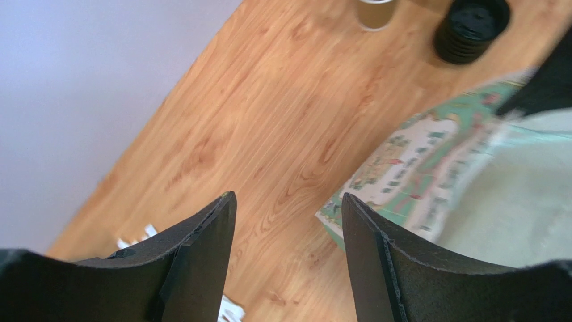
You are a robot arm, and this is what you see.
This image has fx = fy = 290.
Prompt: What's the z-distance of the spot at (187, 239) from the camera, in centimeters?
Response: Looks like 8.4 cm.

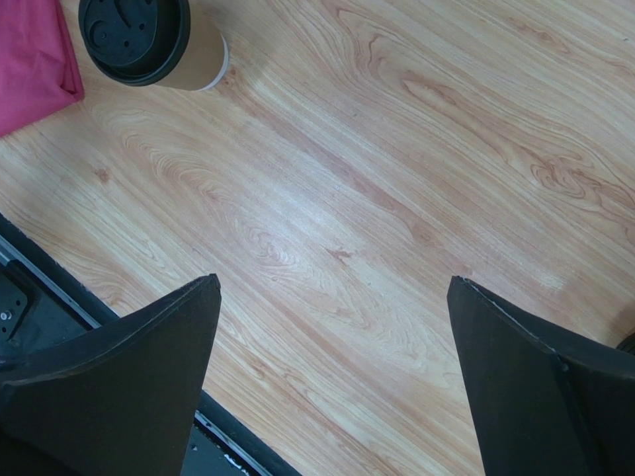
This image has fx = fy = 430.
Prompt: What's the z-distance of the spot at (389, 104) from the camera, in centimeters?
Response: Looks like 36.1 cm.

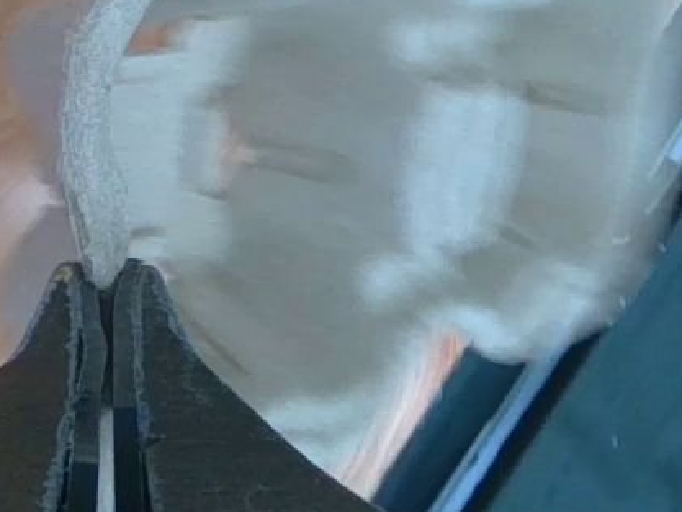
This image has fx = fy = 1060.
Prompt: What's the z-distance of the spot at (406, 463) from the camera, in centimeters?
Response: Looks like 34.3 cm.

